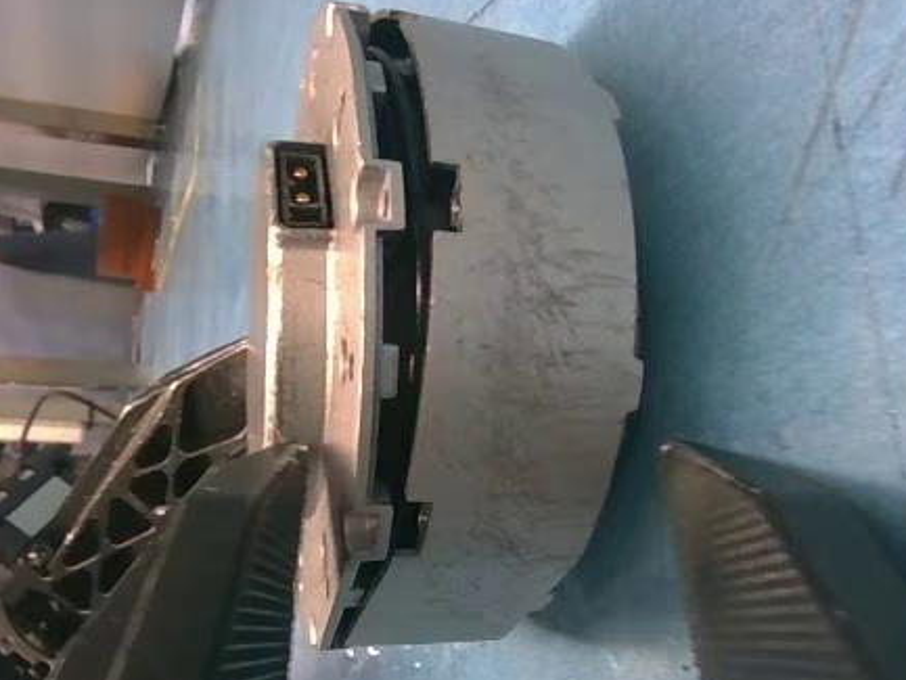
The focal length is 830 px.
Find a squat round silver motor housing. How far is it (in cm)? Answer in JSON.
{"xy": [444, 298], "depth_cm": 9.6}
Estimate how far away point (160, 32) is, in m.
0.842
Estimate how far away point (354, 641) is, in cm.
11.9
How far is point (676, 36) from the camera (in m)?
0.113
